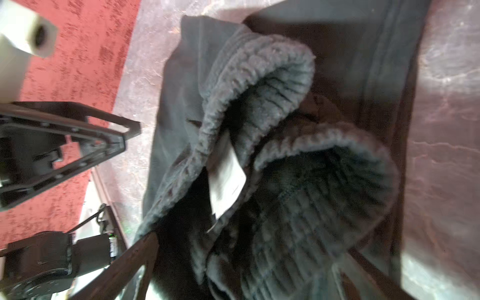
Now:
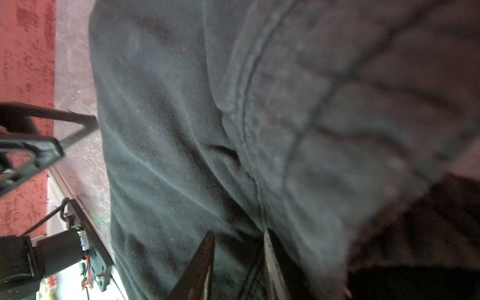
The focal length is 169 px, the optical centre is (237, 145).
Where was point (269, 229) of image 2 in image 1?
moved
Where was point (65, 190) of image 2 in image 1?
[103, 196]
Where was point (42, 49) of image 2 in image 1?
[110, 76]
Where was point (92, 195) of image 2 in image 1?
[127, 206]
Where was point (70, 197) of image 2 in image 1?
[107, 204]
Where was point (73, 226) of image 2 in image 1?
[106, 231]
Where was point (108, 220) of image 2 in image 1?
[139, 233]
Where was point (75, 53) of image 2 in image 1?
[137, 84]
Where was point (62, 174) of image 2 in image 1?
[103, 182]
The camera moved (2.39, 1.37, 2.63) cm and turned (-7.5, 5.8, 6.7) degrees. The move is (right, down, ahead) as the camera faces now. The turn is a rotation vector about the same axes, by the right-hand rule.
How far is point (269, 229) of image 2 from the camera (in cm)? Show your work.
Same point in image 1: it moved, so can't triangulate
Depth ≈ 9.1 cm
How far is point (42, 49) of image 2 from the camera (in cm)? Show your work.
Same point in image 1: (110, 76)
Lens distortion: small, but non-square pixels can throw off triangulation
Depth ≈ 41.3 cm
